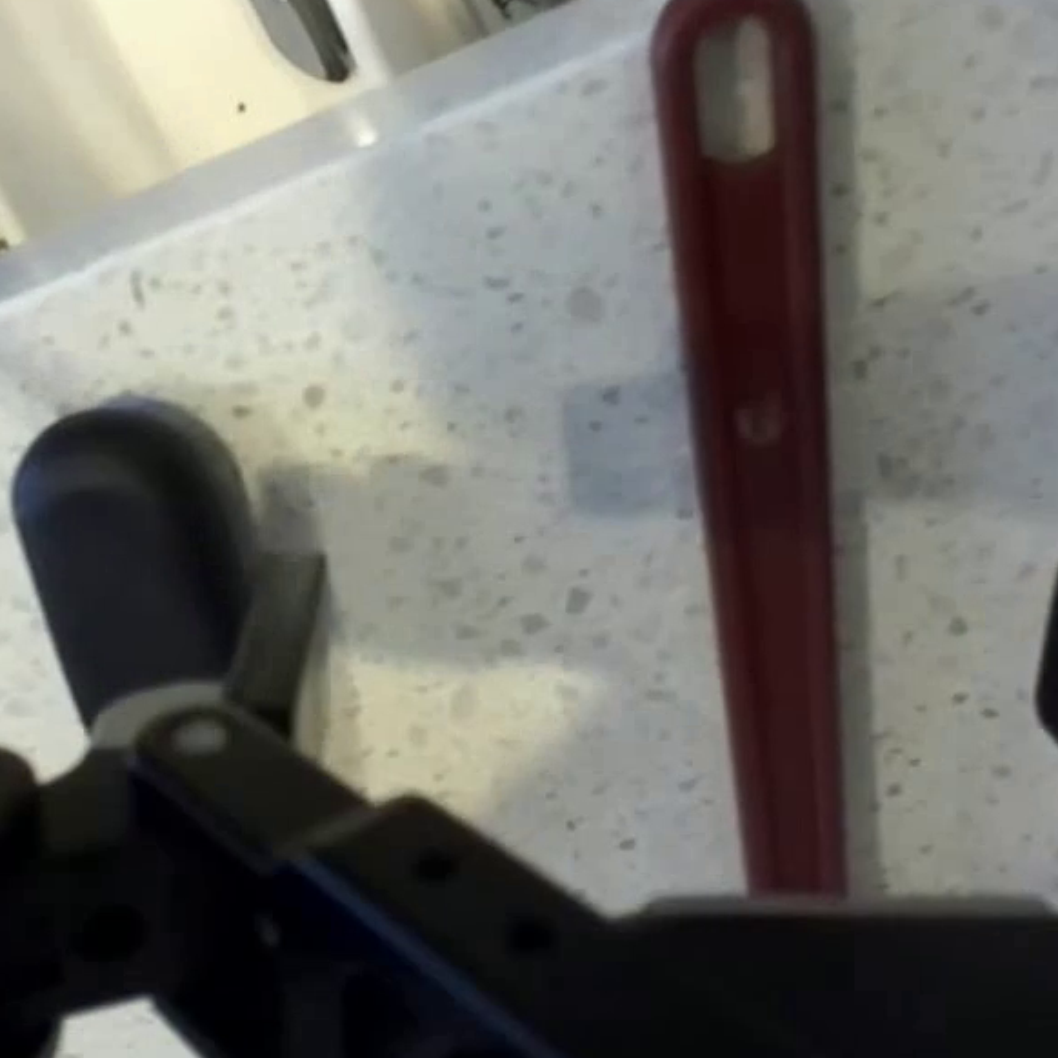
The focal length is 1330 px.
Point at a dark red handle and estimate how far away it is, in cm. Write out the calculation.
Location: (760, 342)
Endpoints: (694, 439), (830, 428)
Size in the image = √((830 − 694)² + (439 − 428)²) = 136 px
Actual size ≈ 1.9 cm
Distance from the camera = focal length × actual size ÷ size in the image = 1330 × 1.9 ÷ 136 = 18.6 cm
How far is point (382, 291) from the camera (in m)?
0.185
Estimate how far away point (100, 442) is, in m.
0.184
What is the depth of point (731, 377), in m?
0.180
